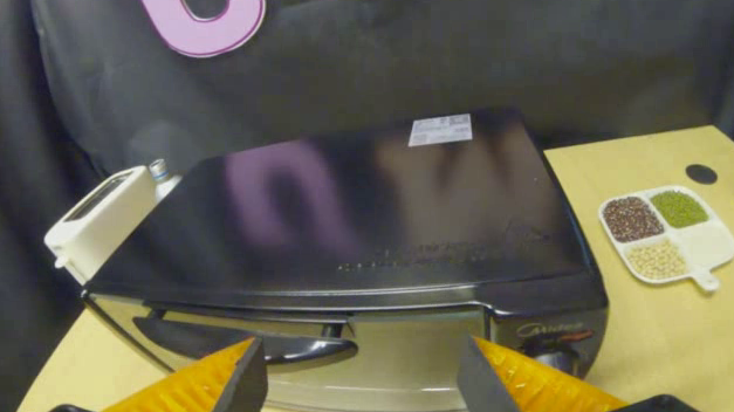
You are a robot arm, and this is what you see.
From the look of it, the toaster oven at (356, 226) is 22.5 centimetres from the camera.
Comparing how far the point at (630, 273) and the point at (308, 332) are from the camera, the nearer is the point at (308, 332).
Measured point to point, the point at (553, 176) and the toaster oven at (356, 226) are 12.7 centimetres apart.
The distance between the lens and the point at (508, 240) is 18.1 centimetres.
Of the point at (299, 389) and the point at (294, 146), the more remote from the camera is the point at (294, 146).
Measured point to point, the point at (678, 304) and the point at (308, 332) are 36.0 centimetres apart.
